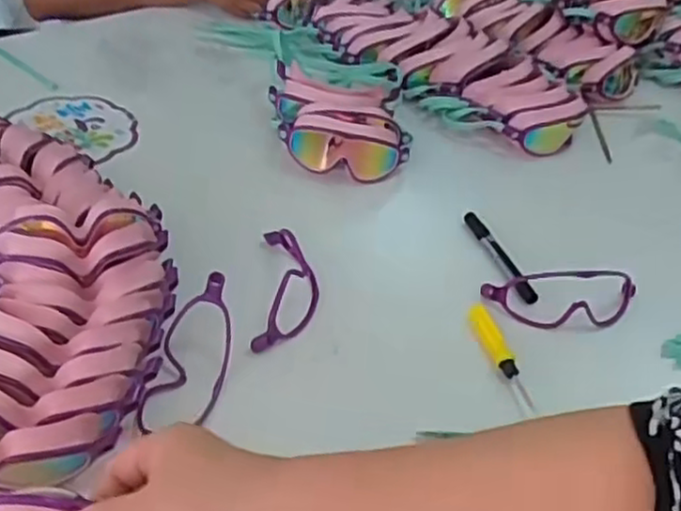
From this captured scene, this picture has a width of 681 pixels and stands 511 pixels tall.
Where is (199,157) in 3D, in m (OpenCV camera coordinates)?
(-0.188, -0.131, 0.968)

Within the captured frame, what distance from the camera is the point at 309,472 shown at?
15.16 inches

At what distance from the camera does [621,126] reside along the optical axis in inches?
41.21

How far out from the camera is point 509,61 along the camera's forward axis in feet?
3.399

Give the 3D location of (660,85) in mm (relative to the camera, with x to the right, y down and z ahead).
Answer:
(470, -250, 1125)

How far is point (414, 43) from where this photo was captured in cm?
103.4

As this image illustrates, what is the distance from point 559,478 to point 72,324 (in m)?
0.387

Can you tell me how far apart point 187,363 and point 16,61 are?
24.20 inches

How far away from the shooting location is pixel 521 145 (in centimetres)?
95.2

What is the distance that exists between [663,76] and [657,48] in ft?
0.170

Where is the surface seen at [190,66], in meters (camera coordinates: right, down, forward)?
(-0.208, -0.261, 1.008)

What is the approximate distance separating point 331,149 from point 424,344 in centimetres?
25.0

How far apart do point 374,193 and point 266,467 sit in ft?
1.750

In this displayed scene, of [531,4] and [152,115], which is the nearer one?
[152,115]

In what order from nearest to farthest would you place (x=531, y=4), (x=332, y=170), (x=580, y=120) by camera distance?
1. (x=332, y=170)
2. (x=580, y=120)
3. (x=531, y=4)

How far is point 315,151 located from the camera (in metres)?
0.853

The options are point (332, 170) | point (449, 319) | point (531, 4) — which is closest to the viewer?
point (449, 319)

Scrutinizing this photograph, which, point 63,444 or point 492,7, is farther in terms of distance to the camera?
point 492,7

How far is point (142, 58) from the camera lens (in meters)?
1.003

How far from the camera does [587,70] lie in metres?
1.088

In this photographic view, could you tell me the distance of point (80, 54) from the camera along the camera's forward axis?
1011 millimetres

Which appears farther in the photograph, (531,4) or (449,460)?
(531,4)

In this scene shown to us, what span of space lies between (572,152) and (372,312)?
1.257 ft
